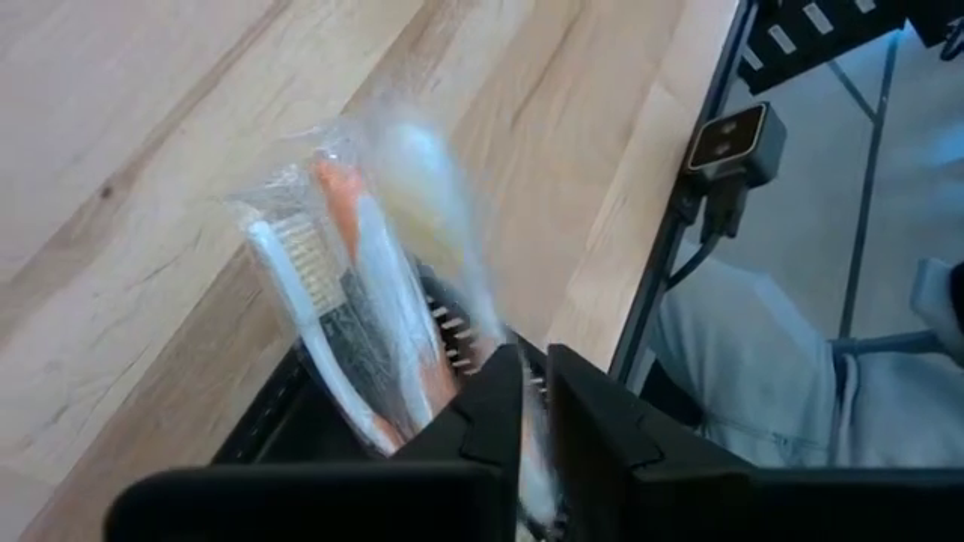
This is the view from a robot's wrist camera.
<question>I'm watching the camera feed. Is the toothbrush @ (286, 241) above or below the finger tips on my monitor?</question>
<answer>above</answer>
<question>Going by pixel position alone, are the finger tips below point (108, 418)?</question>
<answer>no</answer>
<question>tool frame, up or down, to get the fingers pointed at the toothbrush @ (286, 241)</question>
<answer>up</answer>
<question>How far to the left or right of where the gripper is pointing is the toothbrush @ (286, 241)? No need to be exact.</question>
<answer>left by 6 centimetres</answer>
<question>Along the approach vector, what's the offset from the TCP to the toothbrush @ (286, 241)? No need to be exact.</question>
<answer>approximately 2 centimetres</answer>
